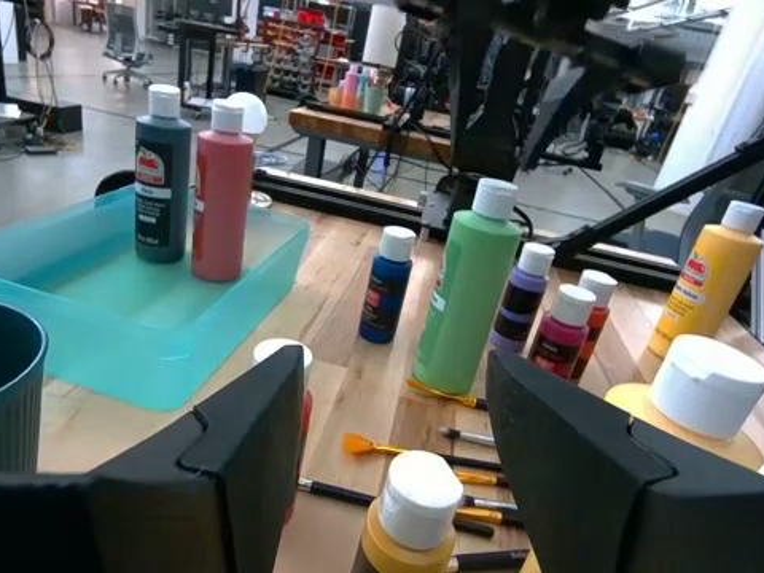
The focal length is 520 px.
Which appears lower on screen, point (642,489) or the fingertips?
Point (642,489).
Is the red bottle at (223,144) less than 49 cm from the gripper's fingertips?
Yes.
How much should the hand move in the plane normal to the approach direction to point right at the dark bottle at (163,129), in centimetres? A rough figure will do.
18 left; 3 up
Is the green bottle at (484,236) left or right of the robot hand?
right
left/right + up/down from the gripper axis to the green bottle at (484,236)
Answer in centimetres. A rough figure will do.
8 right; 3 down
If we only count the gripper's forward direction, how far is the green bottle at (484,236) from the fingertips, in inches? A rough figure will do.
9
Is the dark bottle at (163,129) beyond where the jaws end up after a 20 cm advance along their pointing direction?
Yes.
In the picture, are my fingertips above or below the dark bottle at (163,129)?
Below.
